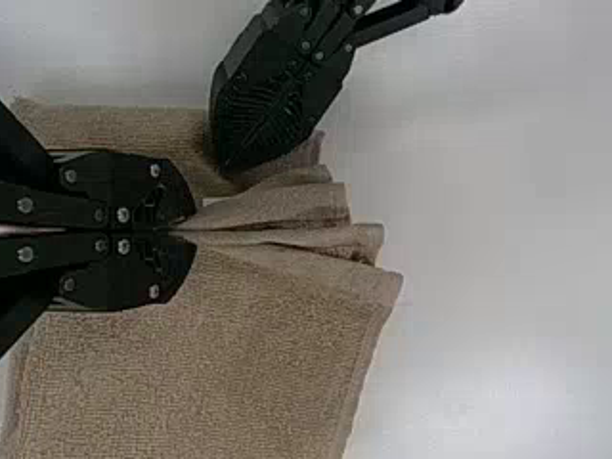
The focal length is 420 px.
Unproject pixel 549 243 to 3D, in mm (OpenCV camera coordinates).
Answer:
(197, 12, 321)

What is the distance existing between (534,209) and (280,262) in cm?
21.3

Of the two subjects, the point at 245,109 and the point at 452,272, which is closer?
the point at 245,109

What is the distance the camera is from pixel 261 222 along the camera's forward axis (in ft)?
0.769

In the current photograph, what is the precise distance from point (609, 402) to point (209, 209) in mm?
378

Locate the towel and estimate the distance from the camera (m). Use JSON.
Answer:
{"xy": [201, 373], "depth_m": 0.240}

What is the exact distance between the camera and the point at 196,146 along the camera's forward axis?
238mm

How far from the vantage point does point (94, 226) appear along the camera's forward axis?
151 mm

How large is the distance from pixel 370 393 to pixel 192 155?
0.203 m

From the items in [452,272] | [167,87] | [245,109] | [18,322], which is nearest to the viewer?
[18,322]

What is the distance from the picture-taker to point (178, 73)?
0.256 m

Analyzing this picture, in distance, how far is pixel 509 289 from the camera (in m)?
0.316

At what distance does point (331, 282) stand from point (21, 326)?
147 mm

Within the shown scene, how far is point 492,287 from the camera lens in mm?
312

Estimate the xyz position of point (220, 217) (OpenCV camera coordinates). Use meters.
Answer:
(-0.043, -0.006, 0.215)

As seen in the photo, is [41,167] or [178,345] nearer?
[41,167]

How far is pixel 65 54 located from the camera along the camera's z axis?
0.801 ft

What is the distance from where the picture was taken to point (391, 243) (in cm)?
29.2
